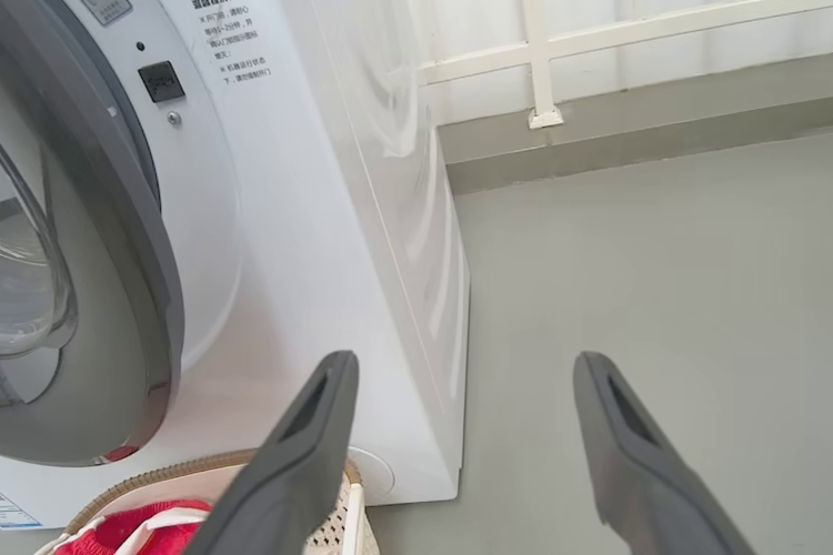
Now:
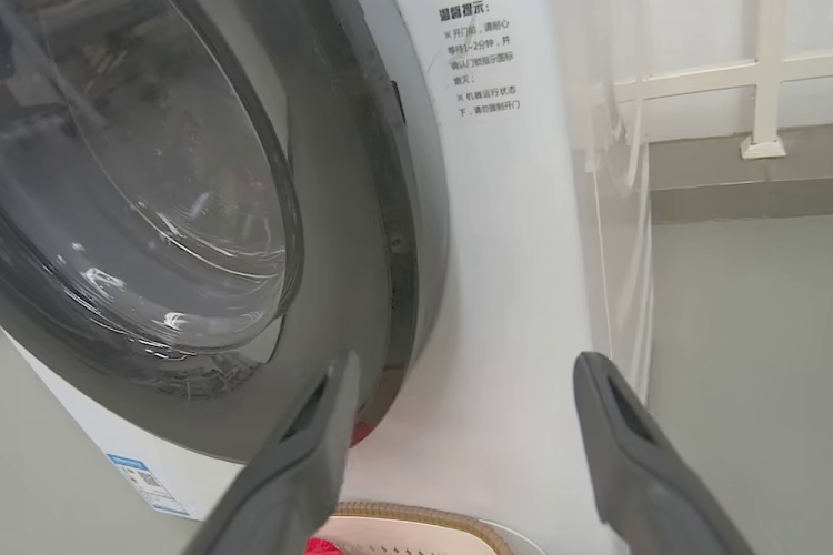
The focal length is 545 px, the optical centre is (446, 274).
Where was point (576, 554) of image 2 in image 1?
[413, 455]
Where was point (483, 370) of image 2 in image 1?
[292, 302]
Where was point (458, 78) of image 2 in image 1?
[217, 53]
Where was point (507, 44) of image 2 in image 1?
[250, 25]
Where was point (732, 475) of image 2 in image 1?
[535, 379]
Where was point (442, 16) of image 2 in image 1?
[195, 5]
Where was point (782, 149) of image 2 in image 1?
[560, 117]
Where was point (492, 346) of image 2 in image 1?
[294, 280]
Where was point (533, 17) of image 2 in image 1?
[266, 1]
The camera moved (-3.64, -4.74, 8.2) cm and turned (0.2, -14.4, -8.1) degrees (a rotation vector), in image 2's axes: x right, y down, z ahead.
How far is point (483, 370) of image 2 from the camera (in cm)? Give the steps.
In image 1: (292, 302)
Lens distortion: small
Corrected for the turn = (292, 302) rotated by (-0.2, 14.4, 8.1) degrees = (430, 291)
Disparity in y = 291 - 370 = -79 px
Pixels from centre = 291 - 274 = 17 px
Depth = (focal length * move down - pixels from centre * move ahead) / disparity = (545 * (-4.74) - 17 * 8.2) / (-79) = (-2583.3 - 139.4) / (-79) = -2722.7 / (-79) = 34.5 cm
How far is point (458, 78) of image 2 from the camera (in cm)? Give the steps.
In image 1: (217, 53)
Lens distortion: small
Corrected for the turn = (217, 53) rotated by (-0.2, 14.4, 8.1) degrees = (396, 50)
Disparity in x = 396 - 458 = -62 px
Pixels from centre = 396 - 446 = -50 px
Depth = (focal length * move right - pixels from centre * move ahead) / disparity = (545 * (-3.64) - (-50) * 8.2) / (-62) = (-1983.8 - (-410)) / (-62) = -1573.8 / (-62) = 25.4 cm
